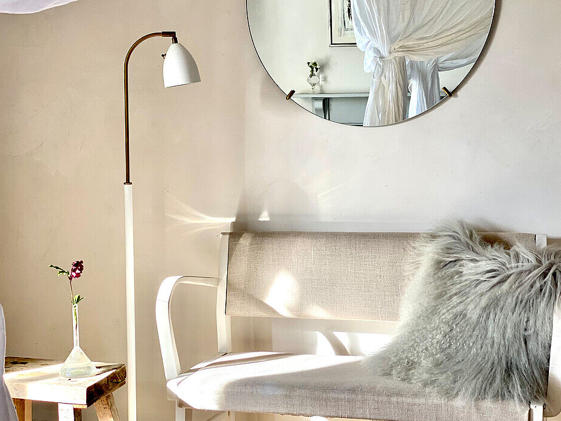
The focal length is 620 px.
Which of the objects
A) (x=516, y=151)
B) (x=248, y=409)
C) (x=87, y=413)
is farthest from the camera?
(x=87, y=413)

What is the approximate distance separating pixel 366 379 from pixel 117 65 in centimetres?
150

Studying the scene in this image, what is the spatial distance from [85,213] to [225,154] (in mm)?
621

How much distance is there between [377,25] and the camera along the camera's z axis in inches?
85.9

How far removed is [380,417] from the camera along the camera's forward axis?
5.51 ft

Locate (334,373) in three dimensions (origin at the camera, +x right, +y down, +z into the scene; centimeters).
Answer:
(16, 49, 188)

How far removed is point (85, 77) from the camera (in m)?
2.45

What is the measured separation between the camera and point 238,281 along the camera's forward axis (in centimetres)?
221

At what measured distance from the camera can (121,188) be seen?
2.44m

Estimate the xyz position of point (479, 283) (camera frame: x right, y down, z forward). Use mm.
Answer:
(577, 213, 1797)

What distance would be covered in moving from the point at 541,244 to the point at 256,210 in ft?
3.28

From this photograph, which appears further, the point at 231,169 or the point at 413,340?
the point at 231,169

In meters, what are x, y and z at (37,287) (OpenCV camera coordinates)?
(-0.99, 0.31, 2.56)

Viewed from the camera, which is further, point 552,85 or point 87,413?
point 87,413

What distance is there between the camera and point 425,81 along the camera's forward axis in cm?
215

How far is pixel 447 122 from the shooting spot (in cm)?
216

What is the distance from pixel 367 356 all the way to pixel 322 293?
10.5 inches

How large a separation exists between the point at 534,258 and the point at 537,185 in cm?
43

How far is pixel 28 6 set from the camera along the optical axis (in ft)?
4.89

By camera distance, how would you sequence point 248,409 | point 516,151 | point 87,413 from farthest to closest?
1. point 87,413
2. point 516,151
3. point 248,409

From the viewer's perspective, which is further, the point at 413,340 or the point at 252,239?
the point at 252,239

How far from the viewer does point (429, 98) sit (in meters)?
2.15

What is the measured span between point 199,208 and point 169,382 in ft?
2.37
